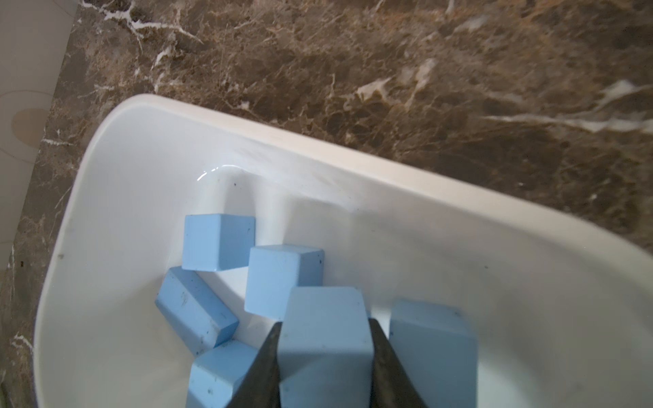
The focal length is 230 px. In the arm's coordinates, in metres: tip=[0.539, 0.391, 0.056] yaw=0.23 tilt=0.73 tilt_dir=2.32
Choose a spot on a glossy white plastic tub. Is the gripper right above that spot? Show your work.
Glossy white plastic tub: pixel (191, 157)
Going straight down, the gripper lands at: (326, 332)
Offset right in the picture ≈ -0.118 m
Offset up in the picture ≈ 0.091 m
Picture right, in the arm's axes = (cos(yaw), sin(yaw)) = (cos(0.23), sin(0.23)) = (0.974, 0.228)
Picture up, in the arm's axes = (-sin(yaw), cos(yaw)) = (-0.228, 0.974)
Move = offset right * picture right + offset up * picture up = -0.118 * (0.974, 0.228) + 0.091 * (-0.228, 0.974) = (-0.136, 0.062) m
Target = tip + move = (0.539, 0.391) + (-0.136, 0.062) = (0.403, 0.453) m
Length of the move = sqrt((-0.136)^2 + 0.062^2) = 0.149 m
Lined up (within 0.02 m)? 0.149 >= 0.02, so no
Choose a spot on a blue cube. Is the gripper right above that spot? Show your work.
Blue cube: pixel (218, 235)
Going straight down, the gripper lands at: (326, 332)
Offset right in the picture ≈ -0.067 m
Offset up in the picture ≈ 0.037 m
Picture right, in the arm's axes = (cos(yaw), sin(yaw)) = (cos(0.23), sin(0.23)) = (0.974, 0.228)
Picture up, in the arm's axes = (-sin(yaw), cos(yaw)) = (-0.228, 0.974)
Move = offset right * picture right + offset up * picture up = -0.067 * (0.974, 0.228) + 0.037 * (-0.228, 0.974) = (-0.074, 0.021) m
Target = tip + move = (0.539, 0.391) + (-0.074, 0.021) = (0.465, 0.412) m
Length of the move = sqrt((-0.074)^2 + 0.021^2) = 0.077 m
Lined up (within 0.02 m)? 0.077 >= 0.02, so no
